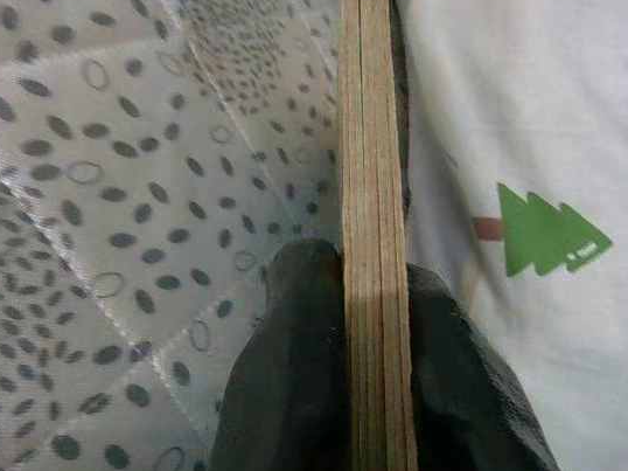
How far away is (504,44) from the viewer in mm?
231

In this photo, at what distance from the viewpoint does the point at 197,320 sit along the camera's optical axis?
166 mm

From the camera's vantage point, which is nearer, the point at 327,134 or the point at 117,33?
the point at 117,33

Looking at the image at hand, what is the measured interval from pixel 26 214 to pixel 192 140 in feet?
0.216

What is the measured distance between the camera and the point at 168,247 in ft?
0.546

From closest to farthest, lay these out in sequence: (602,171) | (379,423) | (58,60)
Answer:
1. (379,423)
2. (58,60)
3. (602,171)

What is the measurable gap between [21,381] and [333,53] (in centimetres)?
22.2

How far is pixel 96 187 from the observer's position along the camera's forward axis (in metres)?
0.155

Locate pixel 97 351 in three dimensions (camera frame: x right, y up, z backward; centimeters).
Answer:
(-6.4, -3.4, -14.1)

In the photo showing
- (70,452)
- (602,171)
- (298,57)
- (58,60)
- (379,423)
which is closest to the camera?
(379,423)

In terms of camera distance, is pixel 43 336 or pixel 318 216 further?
pixel 318 216

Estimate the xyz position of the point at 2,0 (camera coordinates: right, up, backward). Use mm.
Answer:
(-98, 74, -152)

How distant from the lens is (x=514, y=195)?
0.210 metres

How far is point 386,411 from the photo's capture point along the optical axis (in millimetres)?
65

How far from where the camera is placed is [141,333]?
15.1 centimetres

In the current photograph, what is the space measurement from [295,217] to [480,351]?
15.3 centimetres

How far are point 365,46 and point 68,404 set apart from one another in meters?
0.122

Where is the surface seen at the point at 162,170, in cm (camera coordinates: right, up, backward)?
(-5.5, 2.4, -17.2)

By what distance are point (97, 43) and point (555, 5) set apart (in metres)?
0.205

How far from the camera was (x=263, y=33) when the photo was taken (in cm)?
23.3

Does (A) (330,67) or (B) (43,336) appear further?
(A) (330,67)

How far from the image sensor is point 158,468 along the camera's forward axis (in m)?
0.144
